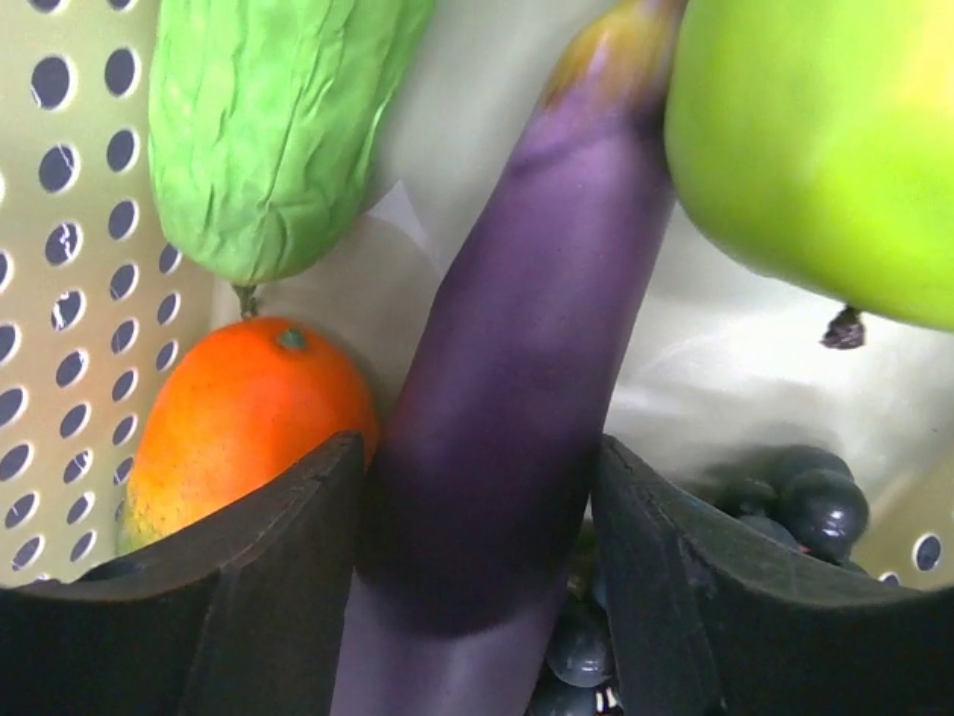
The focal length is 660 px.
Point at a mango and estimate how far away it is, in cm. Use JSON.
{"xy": [234, 433], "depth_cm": 14.1}
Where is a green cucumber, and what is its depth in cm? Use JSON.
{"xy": [264, 137], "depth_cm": 11.3}
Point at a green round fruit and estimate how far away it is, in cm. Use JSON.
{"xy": [916, 152], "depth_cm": 6.8}
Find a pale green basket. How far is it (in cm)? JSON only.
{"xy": [6, 304], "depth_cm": 11.3}
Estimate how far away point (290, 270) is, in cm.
13.6
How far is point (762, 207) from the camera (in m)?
0.08
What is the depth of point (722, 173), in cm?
8.6
